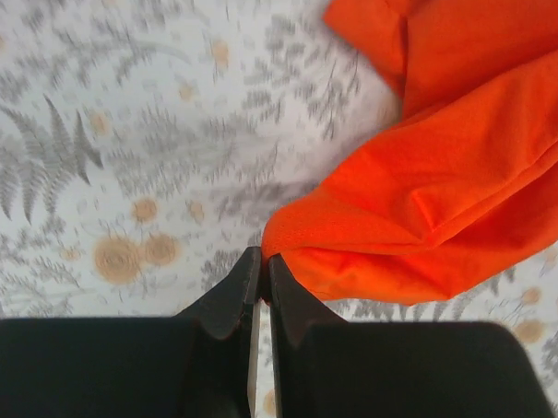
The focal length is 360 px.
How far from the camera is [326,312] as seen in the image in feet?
0.269

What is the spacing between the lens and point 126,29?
27.9cm

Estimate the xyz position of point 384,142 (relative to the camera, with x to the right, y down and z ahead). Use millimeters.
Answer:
(74, -47, 258)

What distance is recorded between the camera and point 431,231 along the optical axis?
0.223 meters

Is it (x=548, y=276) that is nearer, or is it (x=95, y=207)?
(x=95, y=207)

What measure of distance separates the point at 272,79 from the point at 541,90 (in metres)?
0.183

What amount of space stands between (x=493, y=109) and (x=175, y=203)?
0.813 feet

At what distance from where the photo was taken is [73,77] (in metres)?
0.285

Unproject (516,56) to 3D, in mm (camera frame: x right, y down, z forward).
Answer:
(161, -104, 251)

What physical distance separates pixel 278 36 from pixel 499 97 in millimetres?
164

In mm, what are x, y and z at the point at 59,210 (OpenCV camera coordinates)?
(-193, 1, 309)

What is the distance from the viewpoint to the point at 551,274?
0.349 metres

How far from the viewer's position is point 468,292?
0.348 metres

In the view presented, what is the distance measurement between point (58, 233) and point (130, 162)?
0.095 metres

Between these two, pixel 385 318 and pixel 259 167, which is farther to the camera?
pixel 385 318

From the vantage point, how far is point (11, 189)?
0.993 ft

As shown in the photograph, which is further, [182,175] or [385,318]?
[385,318]

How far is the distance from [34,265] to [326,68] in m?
0.312

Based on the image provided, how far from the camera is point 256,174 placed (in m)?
0.311

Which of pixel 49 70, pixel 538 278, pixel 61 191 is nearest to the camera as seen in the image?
pixel 49 70

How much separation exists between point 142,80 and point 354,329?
0.994 ft

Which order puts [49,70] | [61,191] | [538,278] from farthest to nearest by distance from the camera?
1. [538,278]
2. [61,191]
3. [49,70]

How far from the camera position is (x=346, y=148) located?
310mm
